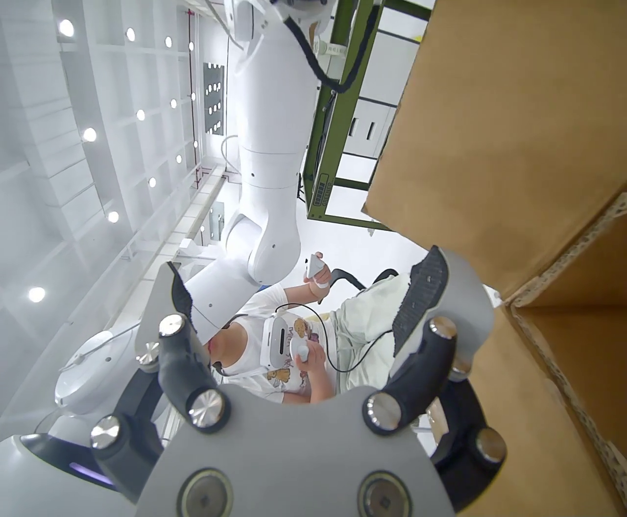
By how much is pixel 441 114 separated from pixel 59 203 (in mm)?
4884

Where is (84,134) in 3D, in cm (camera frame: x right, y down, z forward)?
(-353.7, -185.1, 352.0)

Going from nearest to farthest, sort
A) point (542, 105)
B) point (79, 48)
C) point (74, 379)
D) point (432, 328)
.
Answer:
point (432, 328), point (542, 105), point (74, 379), point (79, 48)

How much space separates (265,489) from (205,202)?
21.670ft

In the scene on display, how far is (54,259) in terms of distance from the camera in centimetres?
320.5

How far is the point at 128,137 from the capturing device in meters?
4.259

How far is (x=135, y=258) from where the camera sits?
4579mm

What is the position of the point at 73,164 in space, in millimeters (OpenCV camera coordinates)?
(-3588, -1320, 3404)

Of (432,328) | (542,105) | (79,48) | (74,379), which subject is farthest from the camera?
(79,48)

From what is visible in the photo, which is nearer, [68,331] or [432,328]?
[432,328]

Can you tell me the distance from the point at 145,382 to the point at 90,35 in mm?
5537

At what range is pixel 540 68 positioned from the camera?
0.094 m

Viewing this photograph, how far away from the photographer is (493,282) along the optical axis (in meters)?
0.149

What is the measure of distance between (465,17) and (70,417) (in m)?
0.504

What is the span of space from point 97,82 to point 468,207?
17.907 ft

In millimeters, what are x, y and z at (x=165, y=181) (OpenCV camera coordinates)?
(-3288, -1599, 5439)

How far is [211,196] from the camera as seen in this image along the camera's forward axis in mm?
6147

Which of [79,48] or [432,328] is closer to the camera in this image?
[432,328]

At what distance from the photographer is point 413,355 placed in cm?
6.8

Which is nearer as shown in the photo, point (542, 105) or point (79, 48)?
point (542, 105)

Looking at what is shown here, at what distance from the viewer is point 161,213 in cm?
534.4

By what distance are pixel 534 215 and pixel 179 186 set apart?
6771mm

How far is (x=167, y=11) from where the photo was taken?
14.556 feet
